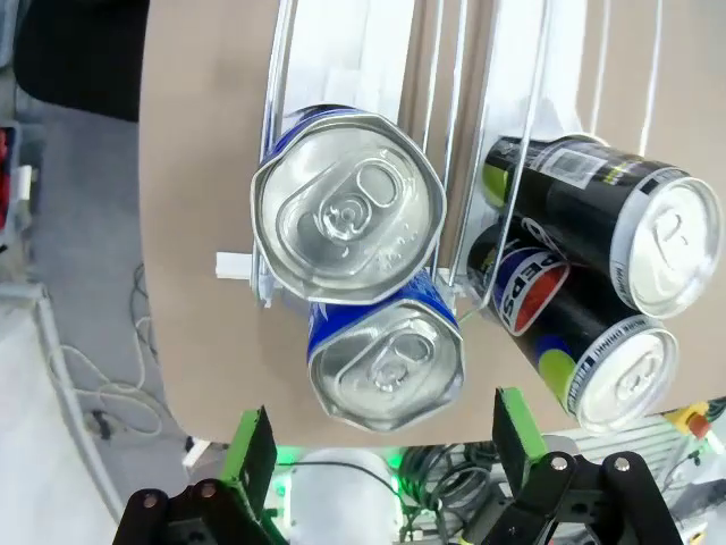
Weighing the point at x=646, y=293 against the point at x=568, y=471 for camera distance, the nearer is the point at x=568, y=471.
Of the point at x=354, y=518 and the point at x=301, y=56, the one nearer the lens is the point at x=301, y=56.
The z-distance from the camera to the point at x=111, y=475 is 151.3 centimeters.
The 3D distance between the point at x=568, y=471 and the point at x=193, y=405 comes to 29.2 centimeters.
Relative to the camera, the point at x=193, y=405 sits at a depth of 30.5 centimeters.
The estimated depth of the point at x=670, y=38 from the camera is 21.4 centimeters.
